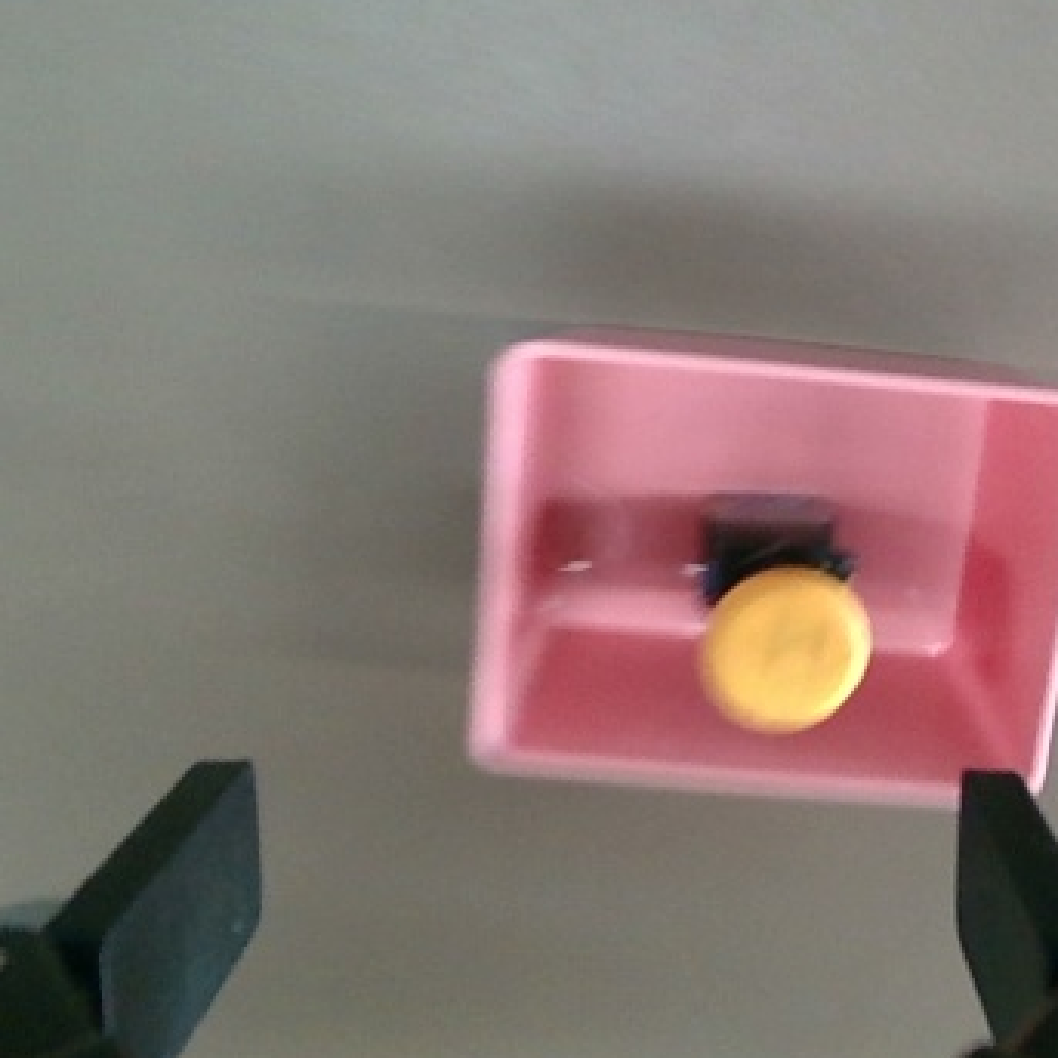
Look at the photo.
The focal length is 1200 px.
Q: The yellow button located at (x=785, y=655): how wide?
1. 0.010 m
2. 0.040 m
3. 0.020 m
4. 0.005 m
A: 2.
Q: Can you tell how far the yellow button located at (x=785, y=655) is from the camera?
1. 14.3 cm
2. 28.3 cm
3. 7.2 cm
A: 2.
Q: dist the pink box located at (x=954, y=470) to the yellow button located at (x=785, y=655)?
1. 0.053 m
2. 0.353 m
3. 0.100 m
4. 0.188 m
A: 3.
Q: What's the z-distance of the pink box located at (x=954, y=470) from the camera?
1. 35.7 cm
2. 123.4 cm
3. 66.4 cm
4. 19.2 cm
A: 1.
